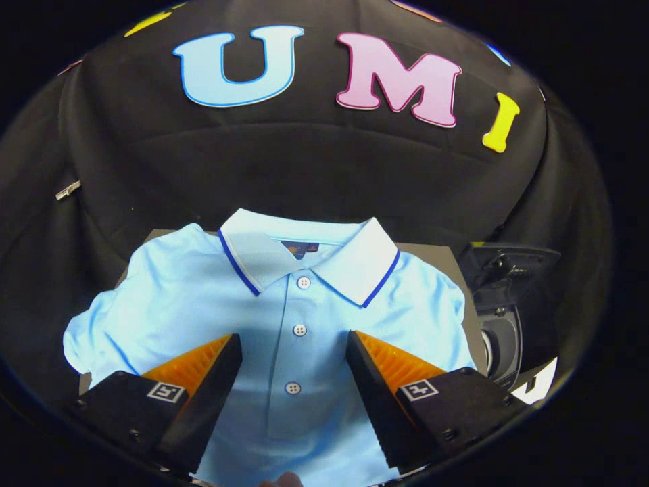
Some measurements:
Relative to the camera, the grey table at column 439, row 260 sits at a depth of 24.4 cm.
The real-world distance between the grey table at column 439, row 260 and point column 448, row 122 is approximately 57.2 cm.
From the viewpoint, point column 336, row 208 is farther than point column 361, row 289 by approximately 54.5 cm.
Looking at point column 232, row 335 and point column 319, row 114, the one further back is point column 319, row 114.
